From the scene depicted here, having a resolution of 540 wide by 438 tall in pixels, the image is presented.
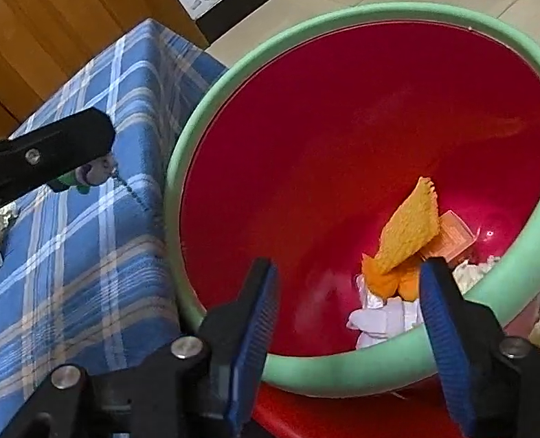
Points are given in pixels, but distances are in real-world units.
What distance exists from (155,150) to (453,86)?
0.689 feet

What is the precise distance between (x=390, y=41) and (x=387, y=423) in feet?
0.81

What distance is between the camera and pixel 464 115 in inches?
11.27

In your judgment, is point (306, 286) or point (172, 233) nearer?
point (172, 233)

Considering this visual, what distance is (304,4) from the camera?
4.772ft

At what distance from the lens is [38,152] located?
124mm

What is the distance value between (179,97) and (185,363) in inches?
13.13

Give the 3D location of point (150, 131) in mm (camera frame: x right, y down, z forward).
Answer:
(-83, -57, 279)

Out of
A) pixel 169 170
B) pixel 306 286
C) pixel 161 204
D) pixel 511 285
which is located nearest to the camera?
pixel 511 285

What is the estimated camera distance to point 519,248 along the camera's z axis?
12.5 centimetres

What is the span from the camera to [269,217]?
0.35 metres

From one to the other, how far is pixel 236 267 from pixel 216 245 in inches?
0.88

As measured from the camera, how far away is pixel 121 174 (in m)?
0.25

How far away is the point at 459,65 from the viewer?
0.24m

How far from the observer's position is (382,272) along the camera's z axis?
0.39 meters

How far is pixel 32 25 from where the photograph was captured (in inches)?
57.09

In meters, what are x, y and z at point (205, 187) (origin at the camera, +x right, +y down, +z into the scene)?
(-0.045, -0.021, 0.291)

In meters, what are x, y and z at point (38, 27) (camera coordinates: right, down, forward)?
(-1.027, -0.753, 1.466)

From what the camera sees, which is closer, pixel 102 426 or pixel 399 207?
pixel 102 426

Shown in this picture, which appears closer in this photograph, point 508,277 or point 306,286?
point 508,277

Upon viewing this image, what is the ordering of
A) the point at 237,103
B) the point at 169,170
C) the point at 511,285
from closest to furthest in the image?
1. the point at 511,285
2. the point at 169,170
3. the point at 237,103

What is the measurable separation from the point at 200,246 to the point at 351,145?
160mm

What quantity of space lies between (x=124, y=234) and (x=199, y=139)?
3.86 inches
